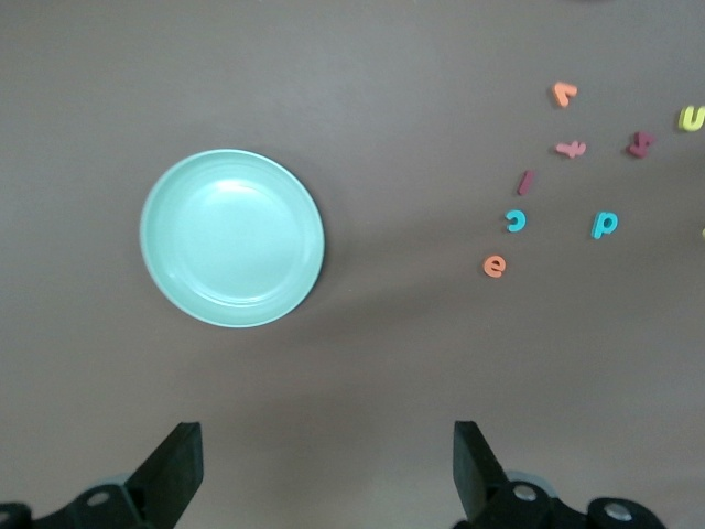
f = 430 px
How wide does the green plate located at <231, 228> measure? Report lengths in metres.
about 0.198 m
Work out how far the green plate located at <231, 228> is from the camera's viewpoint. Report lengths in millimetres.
about 481 mm
